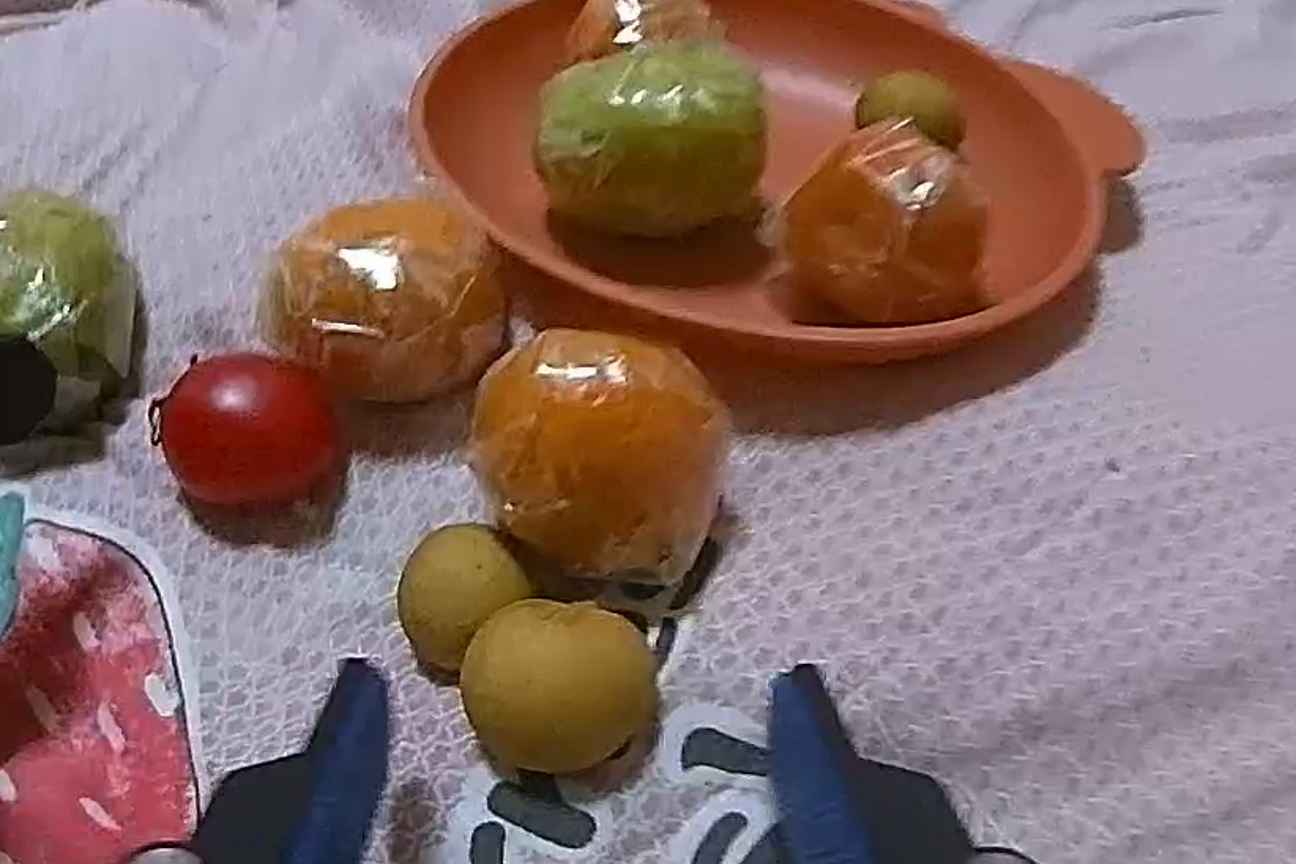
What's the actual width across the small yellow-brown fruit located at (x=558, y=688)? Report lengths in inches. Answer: Somewhere near 1.1 in.
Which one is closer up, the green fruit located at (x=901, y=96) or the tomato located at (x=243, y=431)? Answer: The tomato is the nearer one.
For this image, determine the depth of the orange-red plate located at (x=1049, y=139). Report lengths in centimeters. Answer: Depth: 19.3 cm.
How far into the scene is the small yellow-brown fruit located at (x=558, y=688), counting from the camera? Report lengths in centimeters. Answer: The small yellow-brown fruit located at (x=558, y=688) sits about 12.8 cm away.
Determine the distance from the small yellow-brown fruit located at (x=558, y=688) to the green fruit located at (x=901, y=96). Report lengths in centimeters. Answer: Just about 15.6 cm.
